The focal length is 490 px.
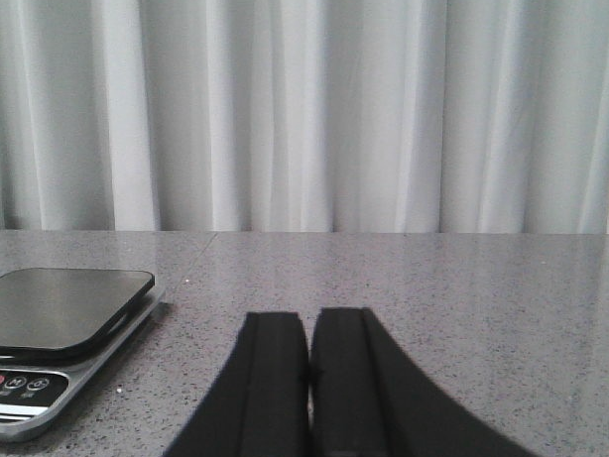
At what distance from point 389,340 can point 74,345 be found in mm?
299

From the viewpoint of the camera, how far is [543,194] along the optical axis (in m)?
0.73

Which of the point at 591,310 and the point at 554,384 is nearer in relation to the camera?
the point at 554,384

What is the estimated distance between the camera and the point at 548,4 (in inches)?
25.89

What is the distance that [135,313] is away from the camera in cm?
40.1

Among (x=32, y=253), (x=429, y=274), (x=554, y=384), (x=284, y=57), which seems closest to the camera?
(x=554, y=384)

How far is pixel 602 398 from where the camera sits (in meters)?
0.34

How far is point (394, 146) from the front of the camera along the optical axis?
2.345 ft

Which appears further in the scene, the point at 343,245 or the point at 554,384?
the point at 343,245

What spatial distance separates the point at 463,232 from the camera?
74.6 centimetres

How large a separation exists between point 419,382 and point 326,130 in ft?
2.14

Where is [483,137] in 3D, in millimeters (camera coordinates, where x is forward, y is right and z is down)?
(705, 257, -131)

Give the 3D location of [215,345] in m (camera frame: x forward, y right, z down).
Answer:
(0.400, -0.072, 0.095)

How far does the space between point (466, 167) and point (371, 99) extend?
0.17m

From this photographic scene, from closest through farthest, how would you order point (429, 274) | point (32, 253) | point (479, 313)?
1. point (479, 313)
2. point (429, 274)
3. point (32, 253)

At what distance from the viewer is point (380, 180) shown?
734mm

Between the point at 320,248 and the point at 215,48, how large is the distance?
32.0 cm

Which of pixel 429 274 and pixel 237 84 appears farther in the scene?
pixel 237 84

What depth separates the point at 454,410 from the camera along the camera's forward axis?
70 mm

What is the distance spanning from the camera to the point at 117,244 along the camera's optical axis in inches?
26.28

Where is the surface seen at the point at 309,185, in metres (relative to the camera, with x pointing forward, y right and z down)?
(0.730, 0.008, -0.064)

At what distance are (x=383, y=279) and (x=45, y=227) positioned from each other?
52.6 cm

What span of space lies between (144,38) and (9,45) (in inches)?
8.01
